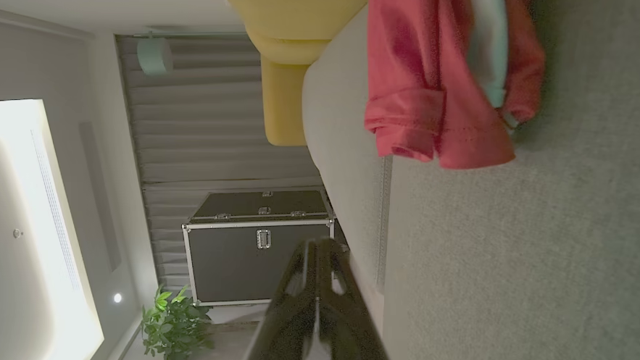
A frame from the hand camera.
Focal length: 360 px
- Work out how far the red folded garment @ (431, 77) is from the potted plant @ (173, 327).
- 357 cm.
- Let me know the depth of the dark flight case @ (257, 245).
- 278 cm.
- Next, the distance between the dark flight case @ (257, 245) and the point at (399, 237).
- 253 cm.
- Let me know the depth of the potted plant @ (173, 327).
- 313 cm.
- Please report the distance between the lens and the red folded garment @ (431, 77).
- 16 cm.
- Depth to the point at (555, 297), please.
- 14 cm.
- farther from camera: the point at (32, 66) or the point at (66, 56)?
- The point at (66, 56).
